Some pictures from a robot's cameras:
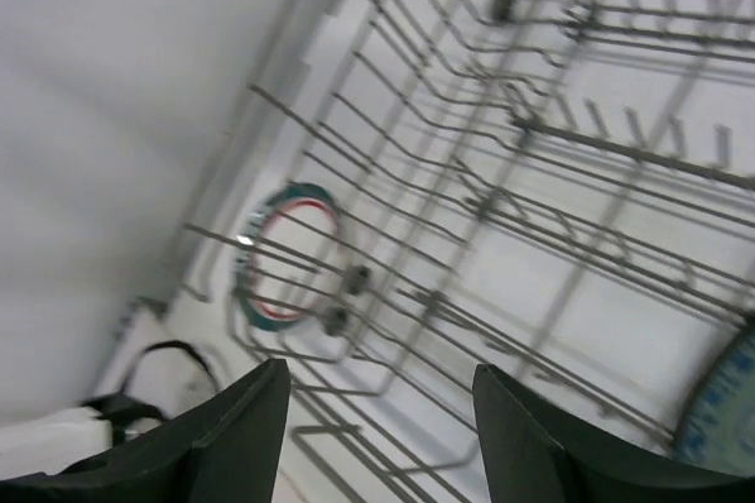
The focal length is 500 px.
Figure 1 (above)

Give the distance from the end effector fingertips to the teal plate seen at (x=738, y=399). 0.280 meters
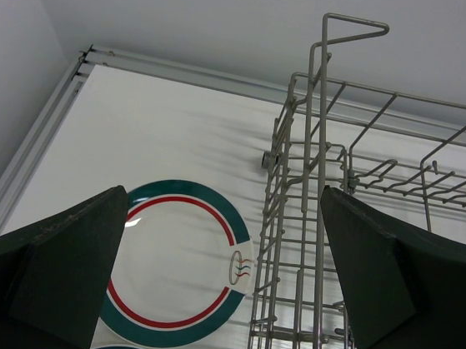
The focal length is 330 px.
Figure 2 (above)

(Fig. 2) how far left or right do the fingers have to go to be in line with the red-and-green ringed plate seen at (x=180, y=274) Left: 0.063 meters
